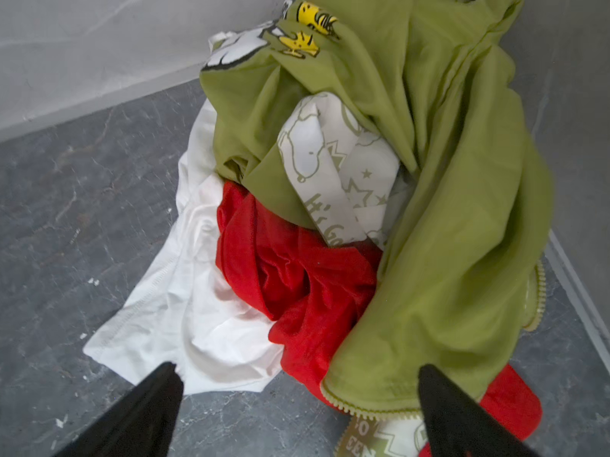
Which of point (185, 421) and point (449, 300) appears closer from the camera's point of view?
point (449, 300)

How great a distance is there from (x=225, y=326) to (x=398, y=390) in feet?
0.472

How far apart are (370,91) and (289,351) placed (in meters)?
0.174

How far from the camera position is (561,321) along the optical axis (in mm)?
255

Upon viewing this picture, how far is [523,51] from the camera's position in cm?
29.6

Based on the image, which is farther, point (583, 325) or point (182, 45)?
point (182, 45)

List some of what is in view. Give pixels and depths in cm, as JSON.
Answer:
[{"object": "white cloth", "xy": [186, 309], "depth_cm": 24.3}, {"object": "olive-green cloth", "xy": [455, 237], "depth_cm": 15.8}, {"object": "red cloth", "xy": [297, 272], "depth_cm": 20.7}]

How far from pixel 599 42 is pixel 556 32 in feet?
0.136

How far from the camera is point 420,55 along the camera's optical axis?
0.186 meters

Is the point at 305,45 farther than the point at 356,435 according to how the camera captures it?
No

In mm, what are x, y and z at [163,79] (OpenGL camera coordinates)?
(-194, 192, -347)

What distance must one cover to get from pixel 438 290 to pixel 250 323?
0.492 feet

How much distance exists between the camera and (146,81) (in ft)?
1.138

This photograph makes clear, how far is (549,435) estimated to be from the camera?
0.233 meters

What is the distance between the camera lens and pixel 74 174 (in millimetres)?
313

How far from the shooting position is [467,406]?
0.071 metres

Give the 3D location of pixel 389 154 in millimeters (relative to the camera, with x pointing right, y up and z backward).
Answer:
(60, 49, -184)

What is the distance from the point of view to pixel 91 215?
29.8cm
